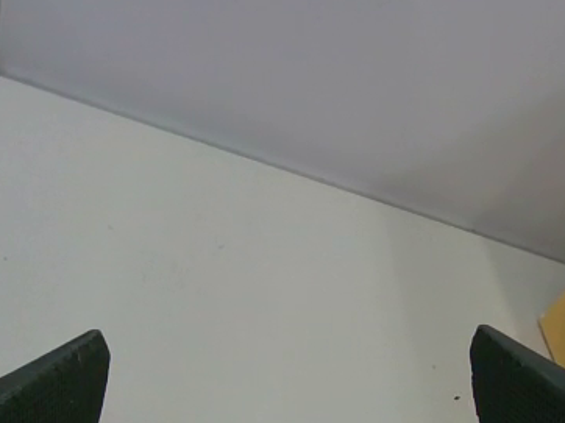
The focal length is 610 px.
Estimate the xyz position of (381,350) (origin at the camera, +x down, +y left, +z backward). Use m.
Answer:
(0.165, -0.117, -0.712)

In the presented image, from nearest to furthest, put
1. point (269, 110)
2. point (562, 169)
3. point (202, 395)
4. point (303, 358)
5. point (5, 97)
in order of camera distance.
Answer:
point (202, 395), point (303, 358), point (5, 97), point (269, 110), point (562, 169)

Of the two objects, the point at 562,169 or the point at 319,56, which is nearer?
the point at 319,56

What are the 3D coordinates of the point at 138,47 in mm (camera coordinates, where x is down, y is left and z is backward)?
(-217, 192, -836)

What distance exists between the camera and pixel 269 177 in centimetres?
89.4

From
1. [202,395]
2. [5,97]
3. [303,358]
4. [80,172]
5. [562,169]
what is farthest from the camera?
[562,169]

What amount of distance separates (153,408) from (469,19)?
0.621 metres

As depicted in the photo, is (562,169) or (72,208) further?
(562,169)

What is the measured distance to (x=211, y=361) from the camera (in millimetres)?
607

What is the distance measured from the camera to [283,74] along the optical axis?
2.819ft

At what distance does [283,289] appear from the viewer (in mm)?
726

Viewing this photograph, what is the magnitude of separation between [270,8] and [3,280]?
466 mm

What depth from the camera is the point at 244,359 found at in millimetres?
624

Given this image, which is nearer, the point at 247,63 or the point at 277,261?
the point at 277,261

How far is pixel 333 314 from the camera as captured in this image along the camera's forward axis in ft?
2.385

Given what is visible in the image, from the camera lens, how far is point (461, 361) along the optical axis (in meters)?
0.750

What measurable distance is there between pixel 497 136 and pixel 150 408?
2.124ft

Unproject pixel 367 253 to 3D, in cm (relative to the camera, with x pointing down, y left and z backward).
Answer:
(5.9, -11.8, -84.6)

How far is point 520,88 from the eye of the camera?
0.872m

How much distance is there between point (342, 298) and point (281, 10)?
0.377m

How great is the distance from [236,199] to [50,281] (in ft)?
0.949

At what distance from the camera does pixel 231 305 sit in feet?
2.219

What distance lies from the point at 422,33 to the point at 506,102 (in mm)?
168
